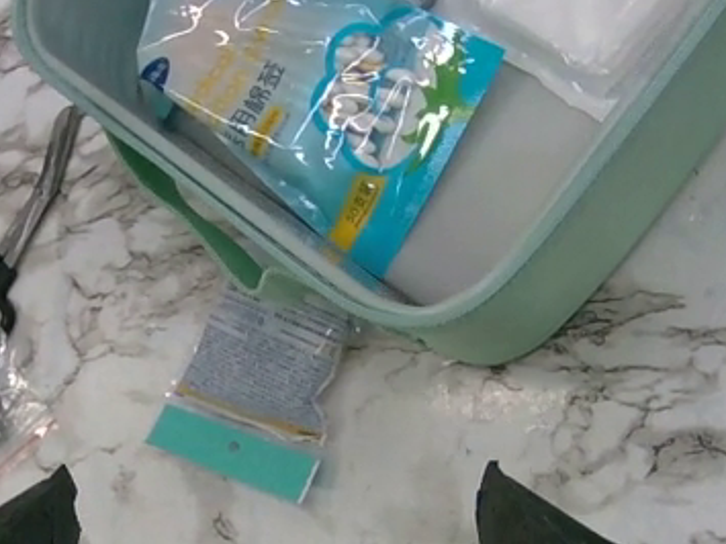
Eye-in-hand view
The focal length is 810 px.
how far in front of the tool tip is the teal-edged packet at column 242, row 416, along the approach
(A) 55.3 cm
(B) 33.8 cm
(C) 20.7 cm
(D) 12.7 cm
(D) 12.7 cm
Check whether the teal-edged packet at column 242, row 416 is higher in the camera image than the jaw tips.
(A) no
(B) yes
(B) yes
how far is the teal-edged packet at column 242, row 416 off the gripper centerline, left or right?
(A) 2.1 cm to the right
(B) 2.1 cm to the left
(B) 2.1 cm to the left
